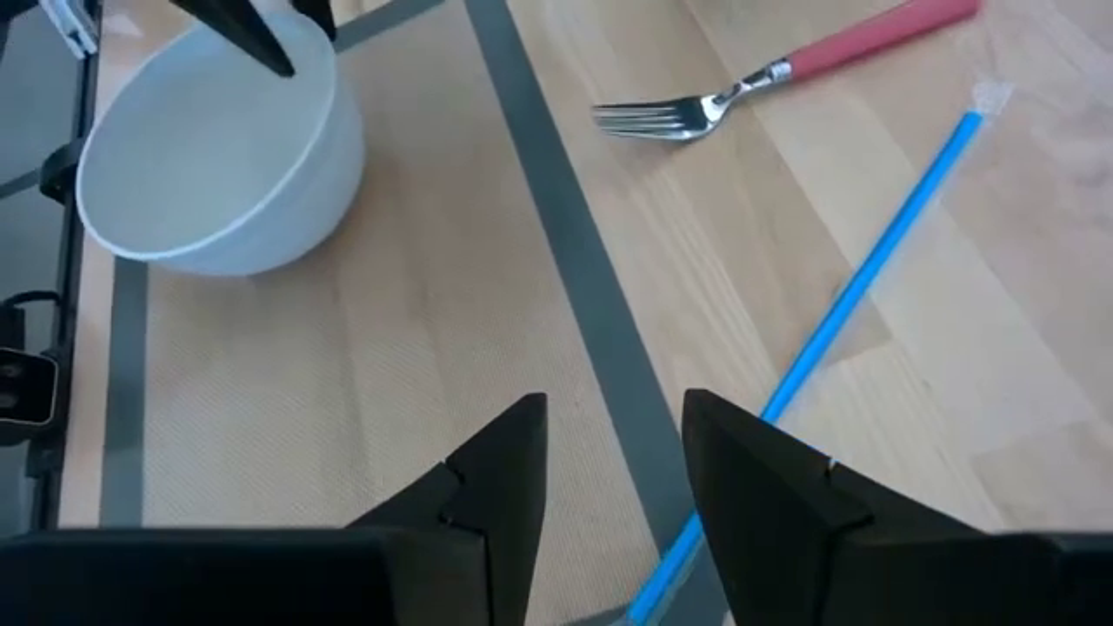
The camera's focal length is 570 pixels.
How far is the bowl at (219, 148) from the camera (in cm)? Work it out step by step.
True size ≈ 15.0 cm
Opposite edges: (87, 138), (362, 138)
Size in the image = 362 − 87 = 275 px
Distance from the camera = focal length × true size ÷ size in the image = 570 × 15.0 ÷ 275 = 31.1 cm
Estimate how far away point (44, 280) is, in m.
0.38
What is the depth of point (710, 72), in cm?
29.8
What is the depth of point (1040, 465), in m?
0.20
